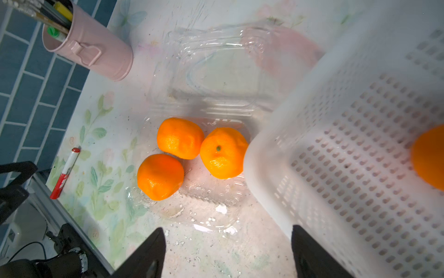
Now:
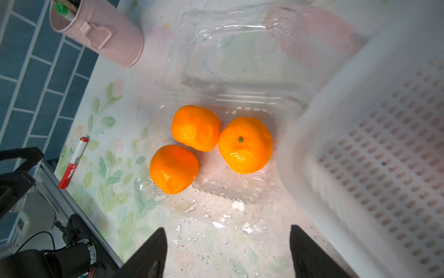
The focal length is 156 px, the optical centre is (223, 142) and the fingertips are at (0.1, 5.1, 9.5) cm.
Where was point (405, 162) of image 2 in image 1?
[363, 165]
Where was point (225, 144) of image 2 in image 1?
[205, 153]
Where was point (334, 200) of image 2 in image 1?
[300, 201]
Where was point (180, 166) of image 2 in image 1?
[165, 174]
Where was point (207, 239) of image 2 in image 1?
[193, 242]
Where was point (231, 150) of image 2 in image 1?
[210, 158]
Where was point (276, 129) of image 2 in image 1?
[249, 138]
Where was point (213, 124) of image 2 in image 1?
[194, 135]
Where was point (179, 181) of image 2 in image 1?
[164, 188]
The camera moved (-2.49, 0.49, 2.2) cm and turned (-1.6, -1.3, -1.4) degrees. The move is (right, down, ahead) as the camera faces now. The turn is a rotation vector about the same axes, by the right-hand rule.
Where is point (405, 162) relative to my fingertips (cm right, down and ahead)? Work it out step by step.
Match in image 1: (363, 165)
Lens distortion: small
Without the rotation = (363, 165) rotated by (1.6, 1.3, 1.4) degrees = (368, 165)
Shift in x = 368 - 405 = -37 px
Pixels from centre = 368 - 223 = 145 px
Depth = (focal length * move right - pixels from centre * move ahead) / shift = (156 * (-2.49) - 145 * 2.2) / (-37) = (-388.44 - 319) / (-37) = -707.44 / (-37) = 19.1 cm
Right of the camera ≈ 22.4 cm
Down from the camera ≈ 2.2 cm
From the fingertips = (right, down, depth) - fingertips = (22.4, 2.2, 19.1) - (0.1, 5.1, 9.5) = (22.3, -2.9, 9.6) cm
Between the fingers? no
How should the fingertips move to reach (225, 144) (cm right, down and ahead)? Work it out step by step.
Match in image 1: (205, 153)
Lens distortion: small
Without the rotation = (205, 153) rotated by (1.6, 1.3, 1.4) degrees = (208, 148)
Shift in x = 208 - 225 = -17 px
Pixels from centre = 208 - 223 = -15 px
Depth = (focal length * move right - pixels from centre * move ahead) / shift = (156 * (-2.49) - (-15) * 2.2) / (-17) = (-388.44 - (-33)) / (-17) = -355.44 / (-17) = 20.9 cm
Right of the camera = (x - centre x) * depth / focal length = (225 - 223) * 20.9 / 156 = 0.3 cm
Down from the camera = (y - centre y) * depth / focal length = (144 - 142) * 20.9 / 156 = 0.3 cm
From the fingertips = (right, down, depth) - fingertips = (0.3, 0.3, 20.9) - (0.1, 5.1, 9.5) = (0.2, -4.8, 11.4) cm
Between the fingers? no
